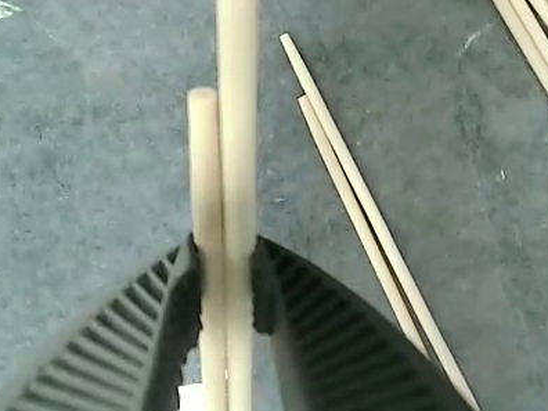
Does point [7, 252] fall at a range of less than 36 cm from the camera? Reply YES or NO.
YES
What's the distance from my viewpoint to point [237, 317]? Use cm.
Close to 13.6 cm.
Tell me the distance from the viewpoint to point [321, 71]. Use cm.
Estimated at 27.9 cm.
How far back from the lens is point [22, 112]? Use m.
It's about 0.281 m away.
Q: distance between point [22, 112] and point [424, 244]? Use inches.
Just about 7.5 in.
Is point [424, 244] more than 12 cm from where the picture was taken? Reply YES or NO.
YES
